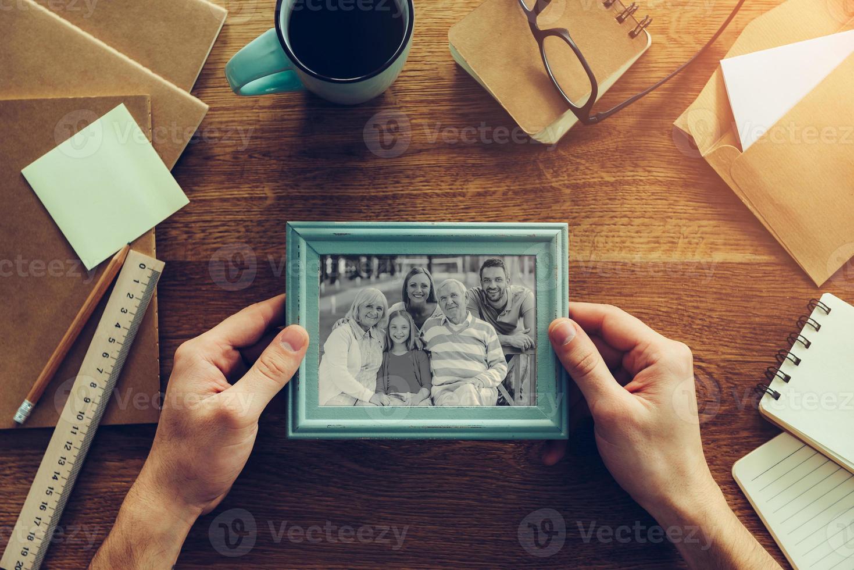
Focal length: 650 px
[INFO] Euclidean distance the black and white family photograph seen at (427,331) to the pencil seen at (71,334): 23.4 cm
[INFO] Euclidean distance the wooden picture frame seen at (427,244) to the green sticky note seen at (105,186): 22.2 cm
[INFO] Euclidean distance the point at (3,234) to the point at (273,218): 17.8 cm
